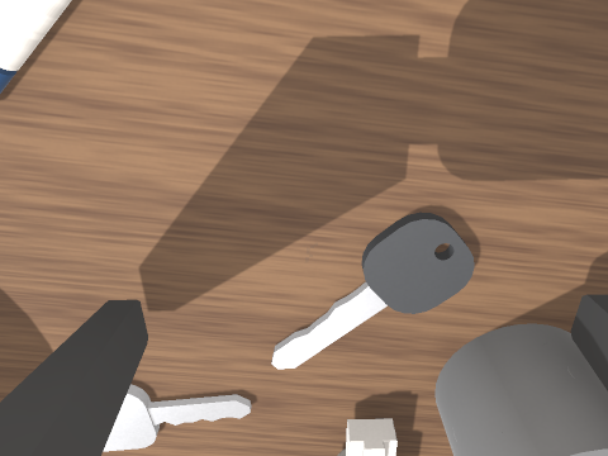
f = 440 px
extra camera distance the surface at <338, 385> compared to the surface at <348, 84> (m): 0.033
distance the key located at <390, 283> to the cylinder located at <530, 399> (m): 0.035
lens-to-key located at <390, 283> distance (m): 0.093
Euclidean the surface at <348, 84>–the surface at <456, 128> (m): 0.022
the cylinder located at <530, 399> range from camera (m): 0.085
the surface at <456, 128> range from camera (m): 0.081
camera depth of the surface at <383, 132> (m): 0.081
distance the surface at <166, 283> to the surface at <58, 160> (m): 0.032
